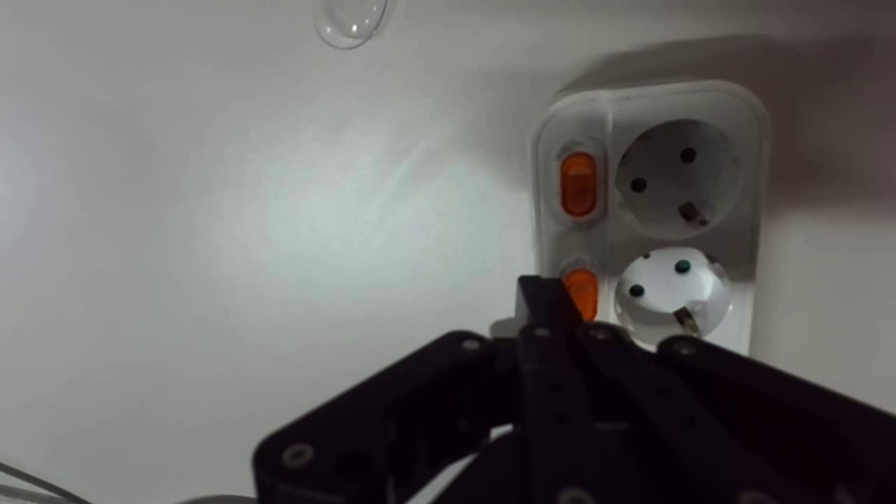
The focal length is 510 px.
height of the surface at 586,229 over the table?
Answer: 3.7 cm
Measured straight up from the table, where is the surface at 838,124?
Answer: 0.0 cm
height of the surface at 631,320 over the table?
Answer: 3.8 cm
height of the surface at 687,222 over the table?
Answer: 3.0 cm
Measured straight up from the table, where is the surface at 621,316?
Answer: 3.8 cm
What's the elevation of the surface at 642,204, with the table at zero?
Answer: 2.7 cm
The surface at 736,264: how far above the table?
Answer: 3.4 cm
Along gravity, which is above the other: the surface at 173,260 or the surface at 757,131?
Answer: the surface at 757,131
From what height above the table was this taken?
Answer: 21.4 cm
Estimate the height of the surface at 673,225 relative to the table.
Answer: 3.1 cm
